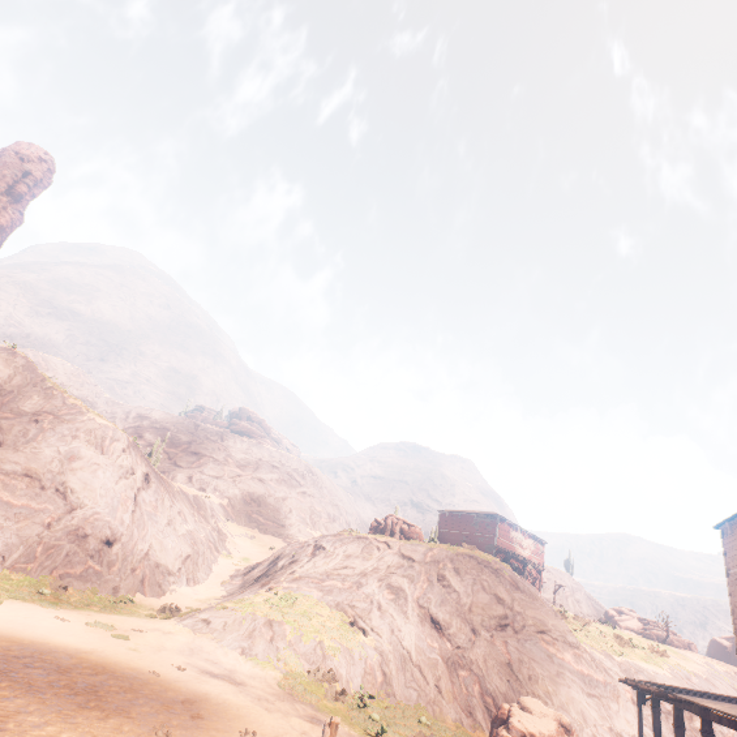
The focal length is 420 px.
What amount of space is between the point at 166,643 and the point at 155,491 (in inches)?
702

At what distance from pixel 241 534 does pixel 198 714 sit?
125 feet

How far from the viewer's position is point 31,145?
5686 cm

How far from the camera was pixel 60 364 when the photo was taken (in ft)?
222

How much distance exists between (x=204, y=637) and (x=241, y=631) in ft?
5.27

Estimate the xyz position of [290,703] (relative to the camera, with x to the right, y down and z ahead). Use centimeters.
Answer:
(-268, 1165, 1495)

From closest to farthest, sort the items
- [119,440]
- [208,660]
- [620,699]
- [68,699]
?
[68,699] → [208,660] → [620,699] → [119,440]

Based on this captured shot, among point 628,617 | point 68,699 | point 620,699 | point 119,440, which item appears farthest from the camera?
point 628,617

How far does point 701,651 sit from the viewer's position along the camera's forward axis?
227 feet

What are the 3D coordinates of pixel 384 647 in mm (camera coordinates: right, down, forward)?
(832, 13924, 21165)

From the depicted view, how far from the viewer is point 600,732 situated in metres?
21.1

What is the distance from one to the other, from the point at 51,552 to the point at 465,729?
22356 mm

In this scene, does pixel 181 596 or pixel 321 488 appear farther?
pixel 321 488

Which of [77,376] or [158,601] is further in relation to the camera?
[77,376]

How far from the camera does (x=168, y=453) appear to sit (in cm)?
6025

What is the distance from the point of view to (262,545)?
154ft

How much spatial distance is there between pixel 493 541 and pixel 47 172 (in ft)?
243

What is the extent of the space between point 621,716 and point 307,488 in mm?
47886

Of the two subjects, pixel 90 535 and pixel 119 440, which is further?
pixel 119 440

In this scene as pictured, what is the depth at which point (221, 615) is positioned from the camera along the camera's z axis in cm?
2099

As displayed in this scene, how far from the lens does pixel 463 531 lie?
46191 mm

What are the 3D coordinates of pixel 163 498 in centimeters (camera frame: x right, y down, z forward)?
(-1628, 1047, 3438)

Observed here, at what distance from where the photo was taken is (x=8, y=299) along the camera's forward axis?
79599 mm
